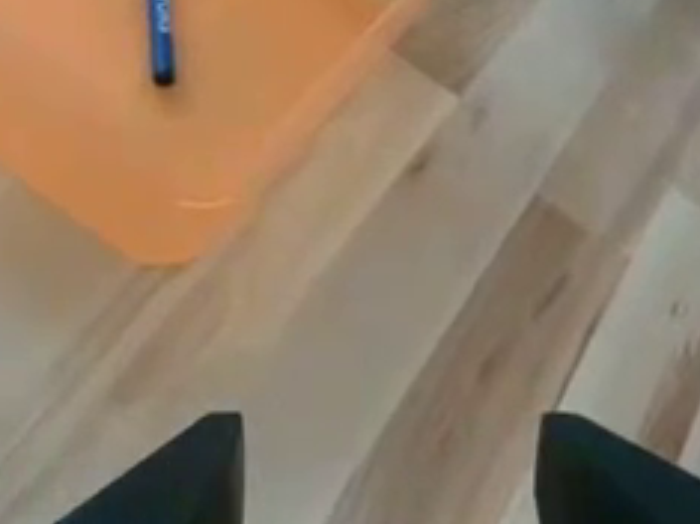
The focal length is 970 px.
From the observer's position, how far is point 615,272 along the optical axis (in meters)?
0.36

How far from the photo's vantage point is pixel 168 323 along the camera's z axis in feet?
0.94

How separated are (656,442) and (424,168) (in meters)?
0.12

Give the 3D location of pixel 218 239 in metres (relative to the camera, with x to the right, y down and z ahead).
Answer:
(-0.042, -0.007, 0.310)

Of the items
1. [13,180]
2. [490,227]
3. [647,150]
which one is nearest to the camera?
[13,180]

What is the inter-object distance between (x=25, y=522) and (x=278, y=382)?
3.27 inches

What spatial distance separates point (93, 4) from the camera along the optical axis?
1.132ft

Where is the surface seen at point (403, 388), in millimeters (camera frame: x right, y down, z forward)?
(17, 40, 303)

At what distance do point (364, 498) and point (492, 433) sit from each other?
5.1cm

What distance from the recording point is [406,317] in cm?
31.8

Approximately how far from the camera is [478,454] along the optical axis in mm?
299

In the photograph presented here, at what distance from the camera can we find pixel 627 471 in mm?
89

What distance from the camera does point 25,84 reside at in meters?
0.26

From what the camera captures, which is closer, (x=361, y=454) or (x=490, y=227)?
(x=361, y=454)

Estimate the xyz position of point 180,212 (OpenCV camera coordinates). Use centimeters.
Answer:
(-4.7, -1.3, 26.7)

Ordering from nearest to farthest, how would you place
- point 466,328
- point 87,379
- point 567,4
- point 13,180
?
point 87,379
point 13,180
point 466,328
point 567,4

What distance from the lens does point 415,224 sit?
1.117ft

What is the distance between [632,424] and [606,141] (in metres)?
0.13

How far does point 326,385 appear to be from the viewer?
29.3 centimetres

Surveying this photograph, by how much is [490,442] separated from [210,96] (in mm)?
152

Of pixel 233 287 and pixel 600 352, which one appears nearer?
pixel 233 287

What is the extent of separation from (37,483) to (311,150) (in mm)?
151

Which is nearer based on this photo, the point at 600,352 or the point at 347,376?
the point at 347,376
